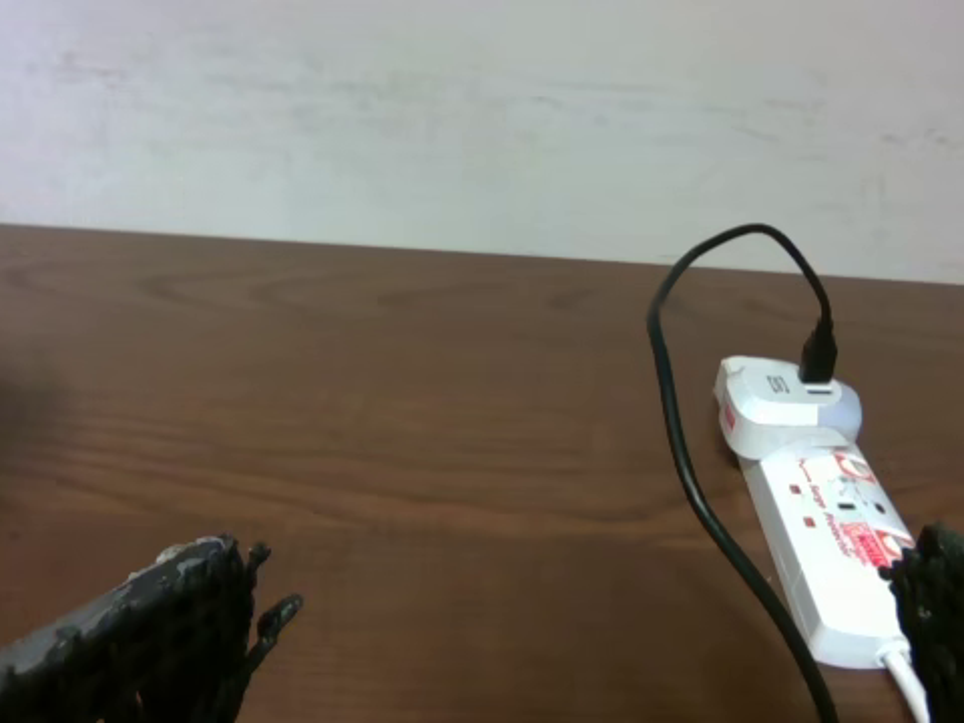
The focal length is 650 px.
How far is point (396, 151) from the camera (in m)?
0.573
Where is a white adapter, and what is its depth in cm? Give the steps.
Pixel: (836, 531)
Opposite edges: (770, 359), (885, 666)
Apparent size = √((885 - 770)² + (666 - 359)²) = 328 px
Physical size ≈ 16.1 cm
Depth = focal length · physical size / apparent size = 650 · 16.1 / 328 = 31.9 cm
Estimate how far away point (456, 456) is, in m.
0.373
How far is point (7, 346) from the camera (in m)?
0.442
